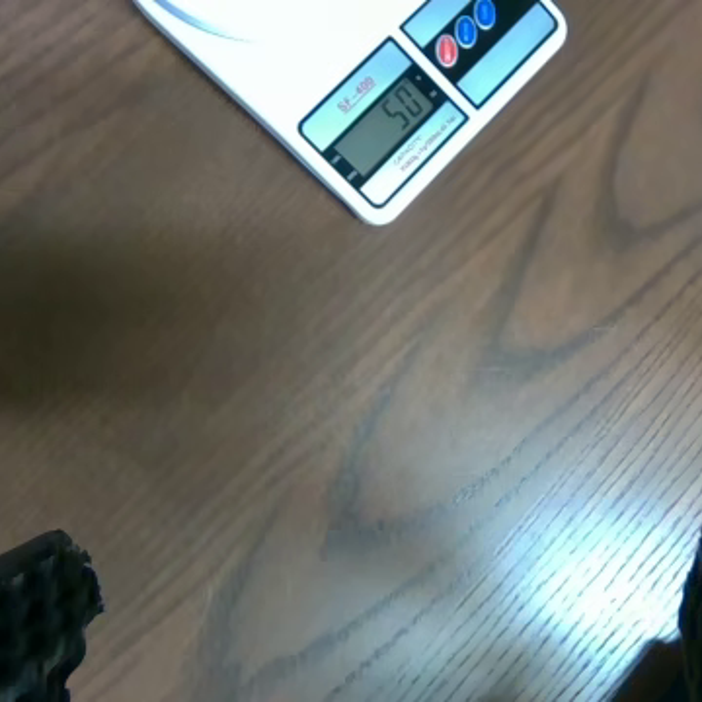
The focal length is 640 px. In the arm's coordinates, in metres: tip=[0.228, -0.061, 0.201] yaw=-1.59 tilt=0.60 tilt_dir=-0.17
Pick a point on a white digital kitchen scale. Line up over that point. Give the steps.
White digital kitchen scale: pixel (375, 78)
Going straight down, the gripper lands at: (347, 481)
Gap right in the image ≈ 0.009 m
Gap up in the image ≈ 0.192 m
Image right, in the arm's axes = (cos(yaw), sin(yaw)) = (cos(-1.59), sin(-1.59)) = (-0.019, -1.000)
Image up, in the arm's axes = (-sin(yaw), cos(yaw)) = (1.000, -0.019)
Move = gap right × image right + gap up × image up = 0.009 × (-0.019, -1.000) + 0.192 × (1.000, -0.019) = (0.192, -0.013) m
New position = tip + move = (0.228, -0.061) + (0.192, -0.013) = (0.420, -0.074) m
Distance to move = √(0.192² + (-0.013)²) = 0.192 m
Lined up to begin with (within 0.02 m)? 0.192 ≥ 0.02, so no
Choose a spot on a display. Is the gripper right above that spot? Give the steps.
Display: pixel (400, 110)
Going straight down, the gripper lands at: (347, 481)
Gap right in the image ≈ 0.022 m
Gap up in the image ≈ 0.178 m
Image right, in the arm's axes = (cos(yaw), sin(yaw)) = (cos(-1.59), sin(-1.59)) = (-0.019, -1.000)
Image up, in the arm's axes = (-sin(yaw), cos(yaw)) = (1.000, -0.019)
Move = gap right × image right + gap up × image up = 0.022 × (-0.019, -1.000) + 0.178 × (1.000, -0.019) = (0.178, -0.025) m
New position = tip + move = (0.228, -0.061) + (0.178, -0.025) = (0.406, -0.086) m
Distance to move = √(0.178² + (-0.025)²) = 0.180 m
Lined up (within 0.02 m)? 0.180 ≥ 0.02, so no
